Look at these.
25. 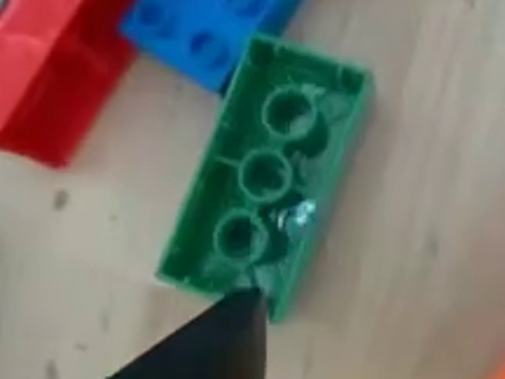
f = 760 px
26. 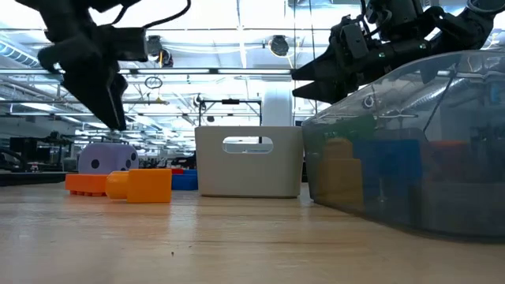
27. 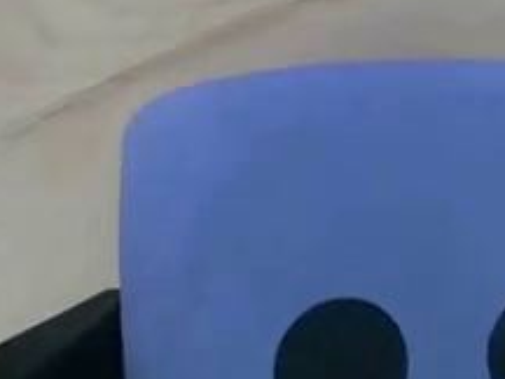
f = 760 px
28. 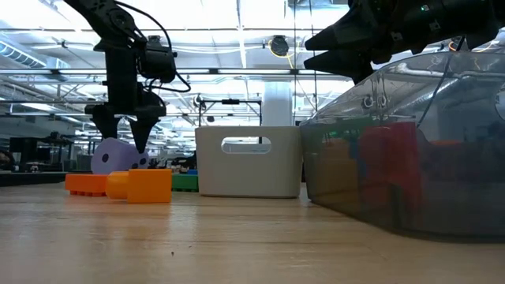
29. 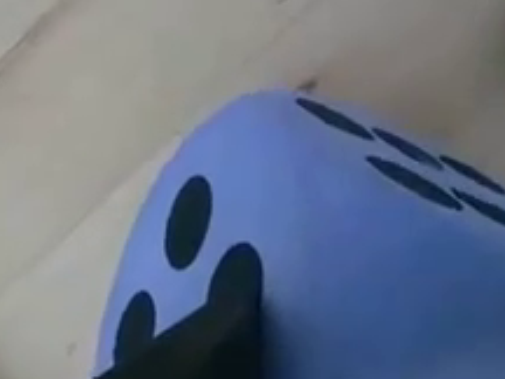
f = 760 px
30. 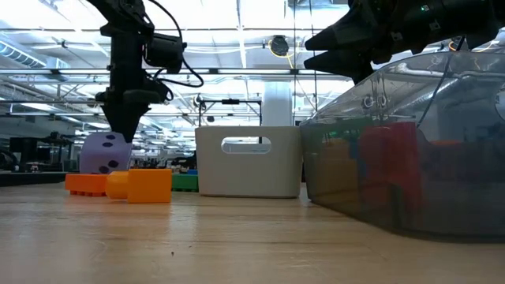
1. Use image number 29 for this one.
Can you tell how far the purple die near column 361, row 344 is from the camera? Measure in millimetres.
97
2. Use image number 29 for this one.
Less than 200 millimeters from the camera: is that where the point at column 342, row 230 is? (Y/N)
Y
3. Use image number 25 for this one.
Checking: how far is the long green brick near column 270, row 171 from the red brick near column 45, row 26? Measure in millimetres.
63
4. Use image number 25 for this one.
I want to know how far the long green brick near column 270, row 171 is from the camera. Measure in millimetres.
180
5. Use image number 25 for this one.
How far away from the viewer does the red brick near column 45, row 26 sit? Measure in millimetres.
182
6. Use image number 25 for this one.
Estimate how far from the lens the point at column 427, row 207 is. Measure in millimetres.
191
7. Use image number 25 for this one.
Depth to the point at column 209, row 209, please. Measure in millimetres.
182
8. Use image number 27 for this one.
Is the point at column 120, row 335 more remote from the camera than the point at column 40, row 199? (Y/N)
N
